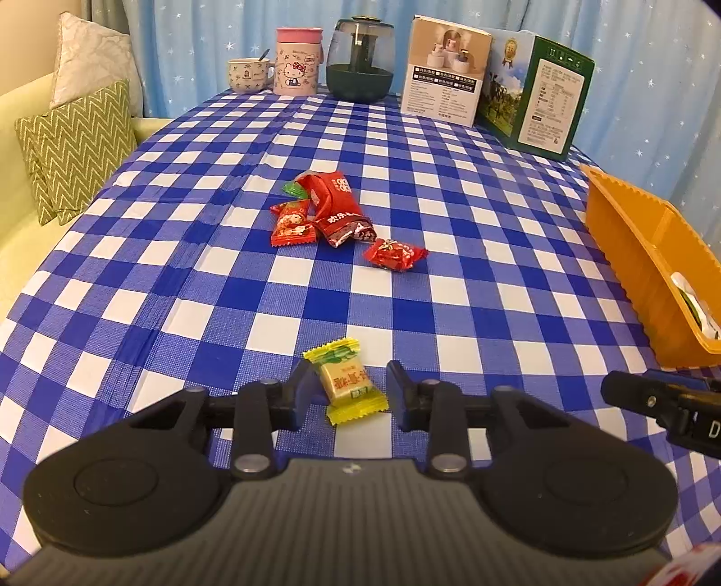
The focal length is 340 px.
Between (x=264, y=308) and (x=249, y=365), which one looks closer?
(x=249, y=365)

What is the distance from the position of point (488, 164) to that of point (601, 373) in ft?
1.01

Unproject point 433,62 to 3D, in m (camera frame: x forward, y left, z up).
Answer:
(0.457, -0.135, 0.368)

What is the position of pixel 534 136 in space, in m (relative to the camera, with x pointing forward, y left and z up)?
(0.450, -0.297, 0.241)

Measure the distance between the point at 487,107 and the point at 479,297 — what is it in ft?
1.53

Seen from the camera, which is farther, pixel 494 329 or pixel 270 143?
pixel 270 143

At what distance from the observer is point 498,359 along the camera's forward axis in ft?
0.63

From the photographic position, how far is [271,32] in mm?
737

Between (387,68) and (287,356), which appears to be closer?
(287,356)

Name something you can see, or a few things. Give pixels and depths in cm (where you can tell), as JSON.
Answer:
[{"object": "yellow wrapped candy", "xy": [345, 381], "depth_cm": 16.3}, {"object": "single red candy", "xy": [394, 254], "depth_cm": 23.1}, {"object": "pink Hello Kitty mug", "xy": [297, 61], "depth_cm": 50.7}, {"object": "small cup", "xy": [248, 75], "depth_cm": 52.7}, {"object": "dark glass jar", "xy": [359, 59]}, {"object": "white box", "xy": [448, 70], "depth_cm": 46.0}]

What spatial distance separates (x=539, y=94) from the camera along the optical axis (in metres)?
0.40

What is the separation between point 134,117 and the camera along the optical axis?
0.93 meters

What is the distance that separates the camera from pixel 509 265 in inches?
10.25

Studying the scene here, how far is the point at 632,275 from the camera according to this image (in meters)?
0.24

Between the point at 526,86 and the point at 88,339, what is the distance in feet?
1.94

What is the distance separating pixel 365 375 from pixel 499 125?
51.3 centimetres

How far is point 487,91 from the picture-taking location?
513 mm

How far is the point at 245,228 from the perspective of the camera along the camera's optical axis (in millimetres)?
256
